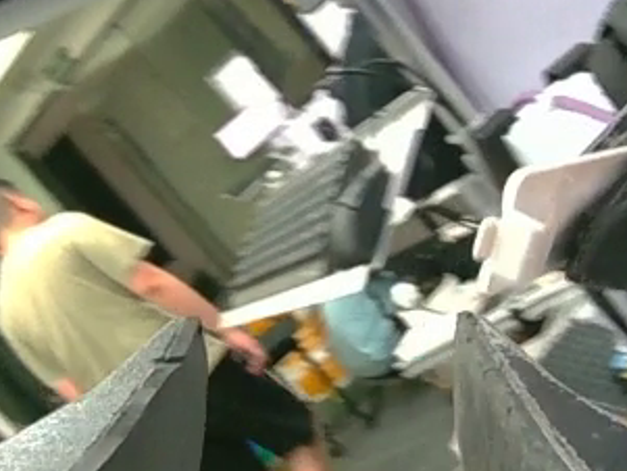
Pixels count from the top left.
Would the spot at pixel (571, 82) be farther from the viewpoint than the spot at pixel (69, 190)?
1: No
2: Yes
1: No
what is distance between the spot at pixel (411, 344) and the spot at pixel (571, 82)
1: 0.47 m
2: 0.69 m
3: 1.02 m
3: 1.02 m
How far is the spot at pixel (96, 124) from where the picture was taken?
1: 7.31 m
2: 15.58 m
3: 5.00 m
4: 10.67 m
3: 5.00 m
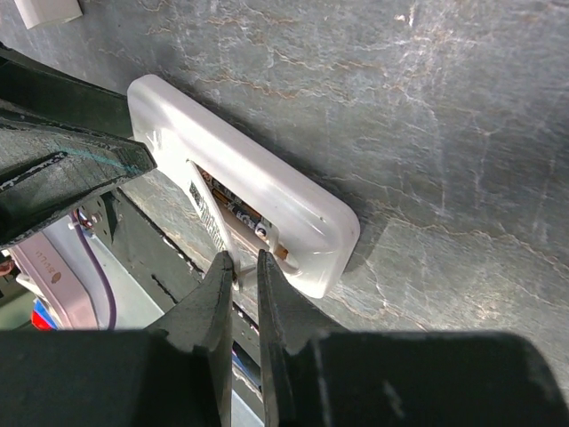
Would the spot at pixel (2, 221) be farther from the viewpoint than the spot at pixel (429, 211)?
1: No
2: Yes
2: Yes
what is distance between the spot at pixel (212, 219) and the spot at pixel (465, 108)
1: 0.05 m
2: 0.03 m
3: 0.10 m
3: 0.10 m
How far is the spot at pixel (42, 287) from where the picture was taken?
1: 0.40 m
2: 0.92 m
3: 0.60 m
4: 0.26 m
3: 0.60 m
